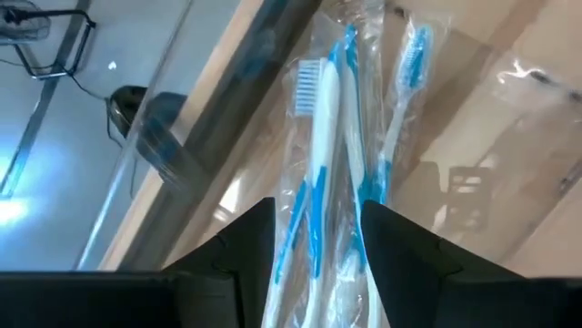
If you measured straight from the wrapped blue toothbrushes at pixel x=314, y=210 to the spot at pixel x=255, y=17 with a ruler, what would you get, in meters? Estimated: 0.105 m.
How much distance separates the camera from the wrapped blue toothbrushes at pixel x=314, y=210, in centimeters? 15.5 cm.
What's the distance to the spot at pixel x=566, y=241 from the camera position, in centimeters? Somewhere near 13.6 cm.
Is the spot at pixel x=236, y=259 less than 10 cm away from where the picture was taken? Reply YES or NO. YES
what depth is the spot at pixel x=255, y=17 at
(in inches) It's 6.0 in away.
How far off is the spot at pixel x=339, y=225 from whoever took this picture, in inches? About 6.2 in.
